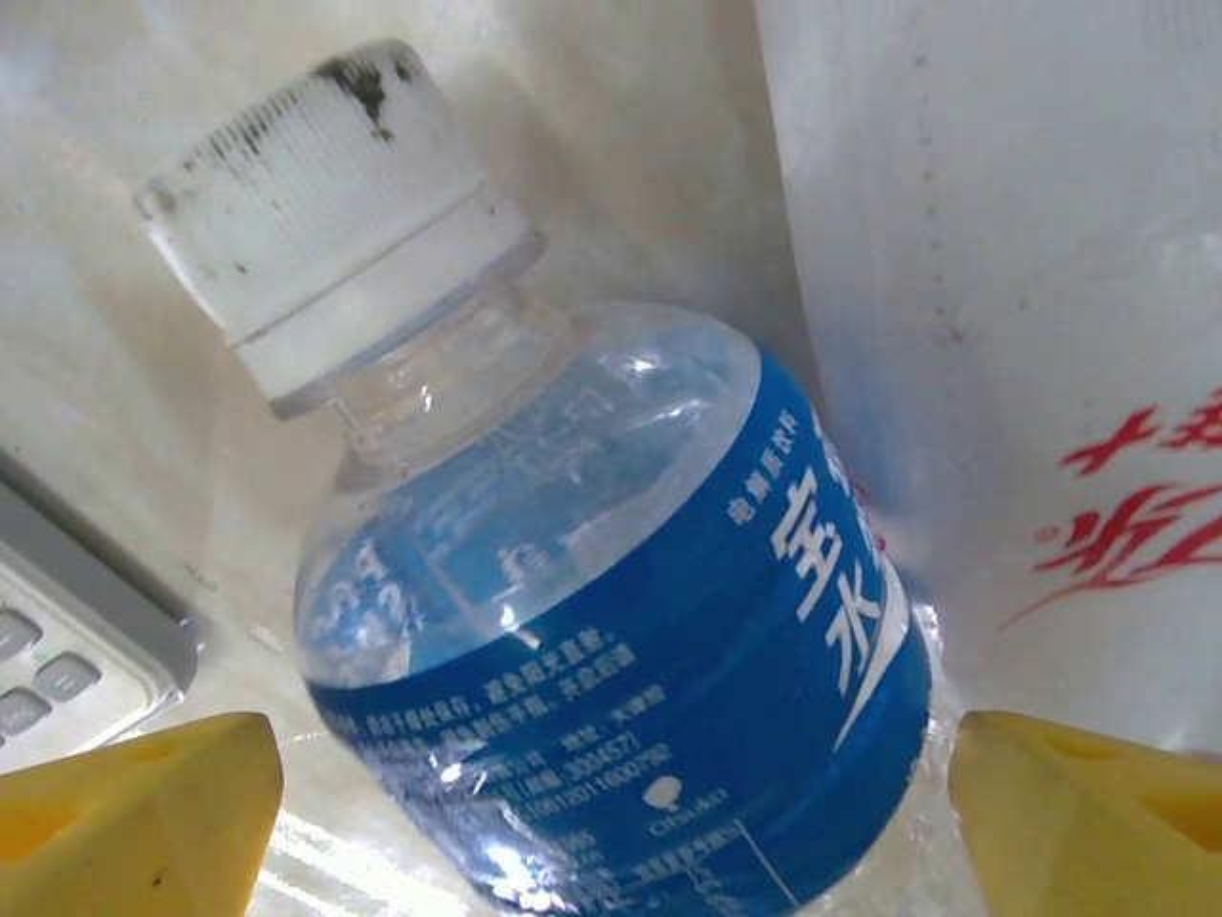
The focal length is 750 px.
Prompt: Subtracting the camera distance of the grey calculator at x=96, y=658 from that of the white cap at x=337, y=214, is the result positive or negative?
Response: negative

Prompt: Which way would a fan aimed from the crushed blue-labelled bottle at x=613, y=639 at the white cap at x=337, y=214 push the air, right or left as seen by the camera?
Response: left

Prompt: Suppose the white cap at x=337, y=214 gets nudged to the right in the picture; would it end up more centred?
Response: yes

Prompt: If I put my fingers on the right side of the crushed blue-labelled bottle at x=613, y=639, from the camera's view, are they between the crushed blue-labelled bottle at x=613, y=639 and the grey calculator at x=96, y=658?
Response: no

Prompt: Does `assert z(the grey calculator at x=96, y=658) >= z(the crushed blue-labelled bottle at x=613, y=639)` pass, with z the distance along the camera's optical axis?
Response: yes

